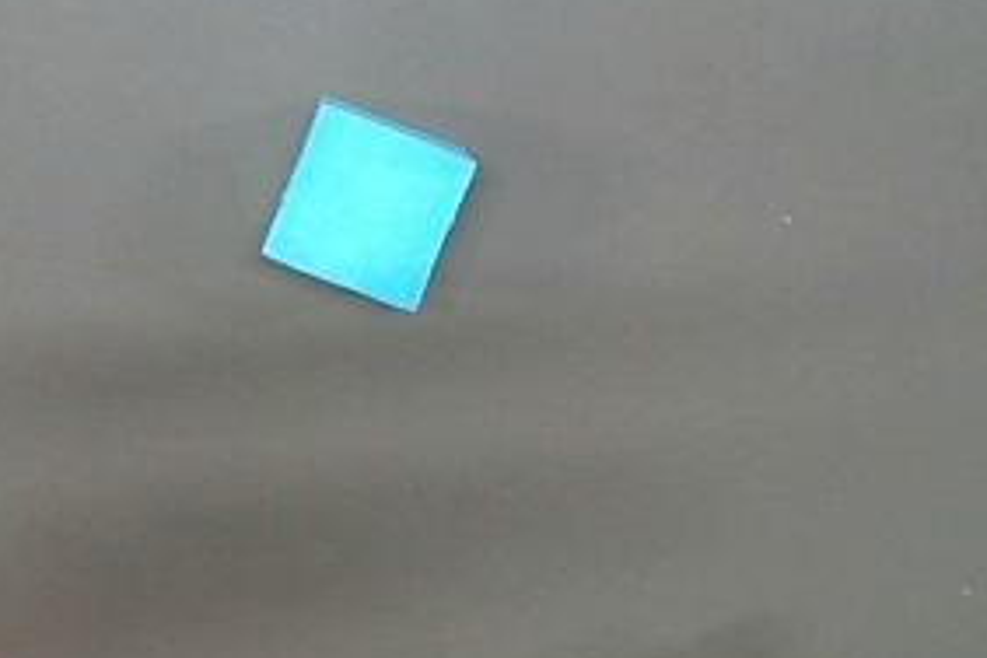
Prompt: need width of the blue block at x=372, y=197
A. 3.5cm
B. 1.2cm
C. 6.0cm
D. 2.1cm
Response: C

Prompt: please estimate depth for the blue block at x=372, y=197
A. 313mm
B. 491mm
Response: B

